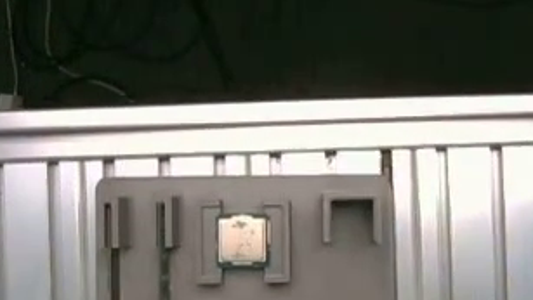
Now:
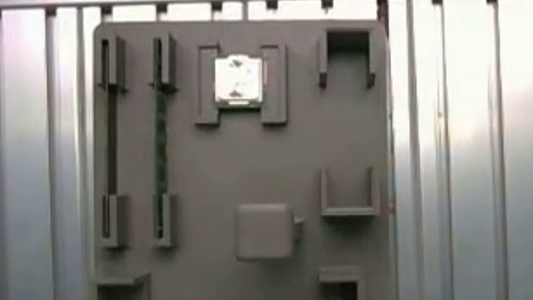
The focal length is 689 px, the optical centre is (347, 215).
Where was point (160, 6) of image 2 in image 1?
[162, 158]
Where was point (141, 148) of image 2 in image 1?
out of view
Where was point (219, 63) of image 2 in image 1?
[222, 223]
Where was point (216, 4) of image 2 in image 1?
[218, 156]
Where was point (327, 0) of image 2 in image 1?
[330, 152]
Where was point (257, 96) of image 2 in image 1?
[261, 256]
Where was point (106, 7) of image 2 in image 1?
[108, 160]
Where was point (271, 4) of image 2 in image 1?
[274, 156]
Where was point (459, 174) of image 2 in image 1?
out of view
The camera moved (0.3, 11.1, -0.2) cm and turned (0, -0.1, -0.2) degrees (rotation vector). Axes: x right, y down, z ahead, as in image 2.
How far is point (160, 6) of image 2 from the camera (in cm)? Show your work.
Match in image 1: (162, 158)
Lens distortion: small
Without the rotation = (162, 158) rotated by (0, 0.1, 0.2) degrees = (163, 157)
Parallax in y = 157 − 6 = 151 px
Pixels from centre = 157 − 215 = -58 px
Depth = (focal length × move down − pixels from centre × move ahead) / parallax = (689 × 11.1 − (-58) × (-0.2)) / 151 = (7647.9 − 11.6) / 151 = 7636.3 / 151 = 50.6 cm
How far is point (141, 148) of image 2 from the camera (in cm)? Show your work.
Match in image 1: out of view, so can't triangulate
Depth ≈ 48.2 cm
